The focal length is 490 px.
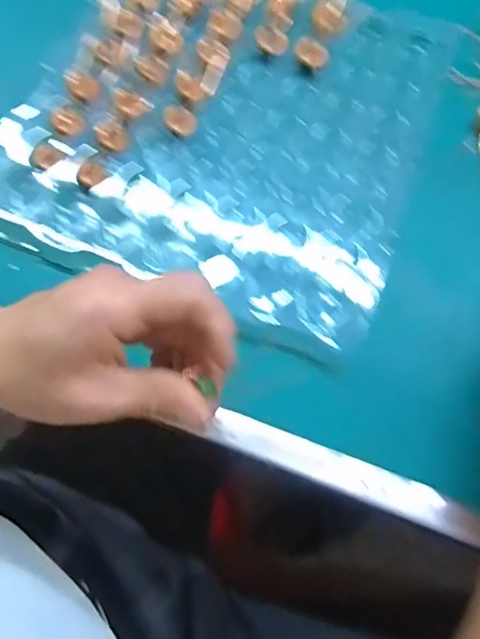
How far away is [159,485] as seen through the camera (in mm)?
547

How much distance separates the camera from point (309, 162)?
361 millimetres

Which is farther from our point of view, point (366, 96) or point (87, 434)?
point (87, 434)

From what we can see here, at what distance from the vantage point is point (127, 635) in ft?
1.318

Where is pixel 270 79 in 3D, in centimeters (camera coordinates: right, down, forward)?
(2.4, -19.0, 37.7)

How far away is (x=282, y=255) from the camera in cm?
34.6

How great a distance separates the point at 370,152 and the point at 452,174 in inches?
2.63

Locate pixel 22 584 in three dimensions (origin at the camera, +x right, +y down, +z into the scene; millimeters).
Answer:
(-144, 175, 342)

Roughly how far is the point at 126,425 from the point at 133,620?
0.187m

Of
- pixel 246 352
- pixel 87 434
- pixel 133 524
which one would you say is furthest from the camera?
pixel 87 434

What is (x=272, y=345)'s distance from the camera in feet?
1.094

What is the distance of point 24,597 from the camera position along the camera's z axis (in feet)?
1.100

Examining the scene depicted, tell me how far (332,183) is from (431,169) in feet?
0.271

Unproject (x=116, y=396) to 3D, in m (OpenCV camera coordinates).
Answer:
(-0.057, 0.035, 0.232)

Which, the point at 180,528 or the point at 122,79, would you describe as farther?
the point at 180,528

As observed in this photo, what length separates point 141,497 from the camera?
1.787ft

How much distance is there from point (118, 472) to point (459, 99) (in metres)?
0.486

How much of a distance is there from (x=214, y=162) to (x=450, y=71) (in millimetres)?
208

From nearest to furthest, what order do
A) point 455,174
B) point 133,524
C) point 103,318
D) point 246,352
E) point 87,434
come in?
point 103,318 → point 246,352 → point 455,174 → point 133,524 → point 87,434

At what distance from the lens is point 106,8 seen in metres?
0.371

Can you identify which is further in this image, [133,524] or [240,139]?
[133,524]

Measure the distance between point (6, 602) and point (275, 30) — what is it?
17.44 inches

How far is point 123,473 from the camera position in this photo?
0.542m
